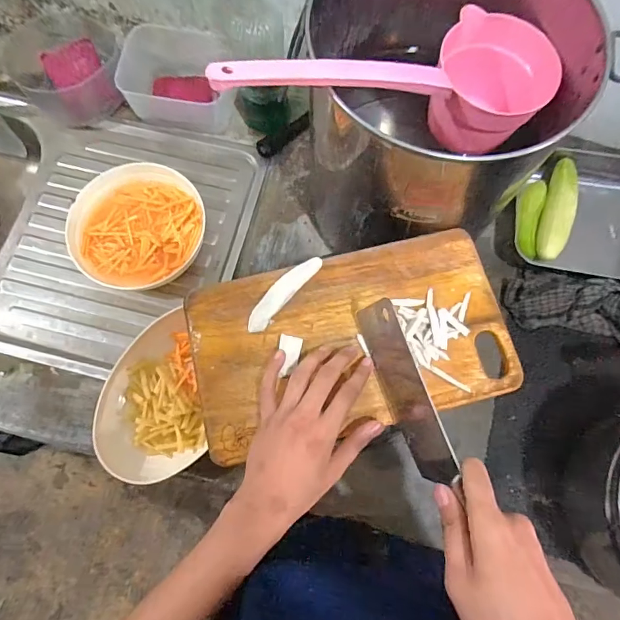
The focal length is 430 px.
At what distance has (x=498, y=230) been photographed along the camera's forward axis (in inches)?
25.49

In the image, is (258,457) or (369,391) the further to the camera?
(369,391)

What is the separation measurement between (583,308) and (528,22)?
0.358 metres

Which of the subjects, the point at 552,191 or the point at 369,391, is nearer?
the point at 369,391

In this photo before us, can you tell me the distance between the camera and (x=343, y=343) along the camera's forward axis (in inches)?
17.12

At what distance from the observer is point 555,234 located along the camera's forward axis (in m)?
0.606

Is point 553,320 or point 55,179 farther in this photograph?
point 55,179

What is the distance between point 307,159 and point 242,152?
0.104 m

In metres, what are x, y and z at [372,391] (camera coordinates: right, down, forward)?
(0.061, 0.080, 0.423)

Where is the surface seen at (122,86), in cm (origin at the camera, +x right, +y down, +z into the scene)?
(-27.8, -33.2, 64.4)

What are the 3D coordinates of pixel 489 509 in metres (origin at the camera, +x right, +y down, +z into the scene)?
(0.122, 0.136, 0.296)

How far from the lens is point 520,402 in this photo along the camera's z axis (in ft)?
1.896

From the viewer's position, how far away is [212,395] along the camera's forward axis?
0.421 m

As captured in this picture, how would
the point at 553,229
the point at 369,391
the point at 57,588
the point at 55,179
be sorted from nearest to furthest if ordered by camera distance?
the point at 369,391
the point at 553,229
the point at 55,179
the point at 57,588

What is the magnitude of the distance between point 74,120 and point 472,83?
0.598 m

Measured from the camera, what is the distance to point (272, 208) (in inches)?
25.99

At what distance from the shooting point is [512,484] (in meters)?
0.547

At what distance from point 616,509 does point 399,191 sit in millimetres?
374

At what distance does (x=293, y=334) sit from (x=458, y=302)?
17.2cm

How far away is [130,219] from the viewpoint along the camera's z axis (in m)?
0.629

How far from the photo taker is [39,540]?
1.293m

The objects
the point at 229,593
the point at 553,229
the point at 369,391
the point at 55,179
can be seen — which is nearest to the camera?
the point at 229,593

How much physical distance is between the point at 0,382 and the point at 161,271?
26.1 cm
